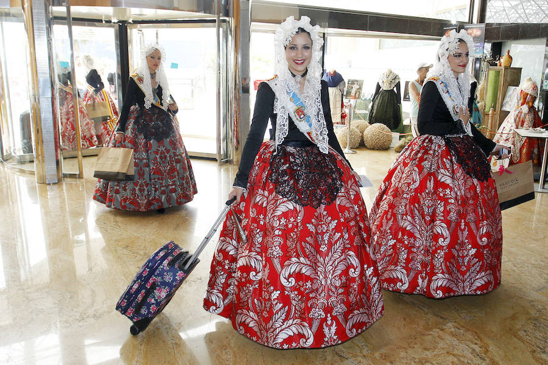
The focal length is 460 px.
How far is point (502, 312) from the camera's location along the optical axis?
2887 mm

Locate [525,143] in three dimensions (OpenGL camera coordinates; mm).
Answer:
(3701, 568, -6773)

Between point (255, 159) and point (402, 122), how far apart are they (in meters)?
7.79

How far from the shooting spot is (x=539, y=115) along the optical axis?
6.95 meters

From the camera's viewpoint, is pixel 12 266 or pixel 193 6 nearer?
pixel 12 266

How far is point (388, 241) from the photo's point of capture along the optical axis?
2.96m

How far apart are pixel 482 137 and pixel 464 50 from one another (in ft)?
1.99

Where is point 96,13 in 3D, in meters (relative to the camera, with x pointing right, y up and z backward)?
(-2.79, 2.65, -7.23)

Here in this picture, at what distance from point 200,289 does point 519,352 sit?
6.39 ft

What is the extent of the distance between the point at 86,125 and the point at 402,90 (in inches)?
246

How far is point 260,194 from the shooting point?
2.37 meters

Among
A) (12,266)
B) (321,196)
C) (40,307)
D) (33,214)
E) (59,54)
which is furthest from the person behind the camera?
(59,54)

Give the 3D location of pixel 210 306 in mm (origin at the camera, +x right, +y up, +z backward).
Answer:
(-341, -675, -2496)

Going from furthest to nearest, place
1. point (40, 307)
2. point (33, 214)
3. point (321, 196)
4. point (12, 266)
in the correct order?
point (33, 214) > point (12, 266) > point (40, 307) > point (321, 196)

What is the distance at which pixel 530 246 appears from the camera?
4.03 metres

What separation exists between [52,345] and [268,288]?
124 centimetres

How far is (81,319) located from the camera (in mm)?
2740

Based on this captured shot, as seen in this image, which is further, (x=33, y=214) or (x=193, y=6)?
(x=193, y=6)

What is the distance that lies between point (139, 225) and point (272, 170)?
2455 mm

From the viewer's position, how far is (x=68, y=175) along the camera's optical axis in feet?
21.1

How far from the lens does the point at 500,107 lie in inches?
303

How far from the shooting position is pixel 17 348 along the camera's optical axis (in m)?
2.44
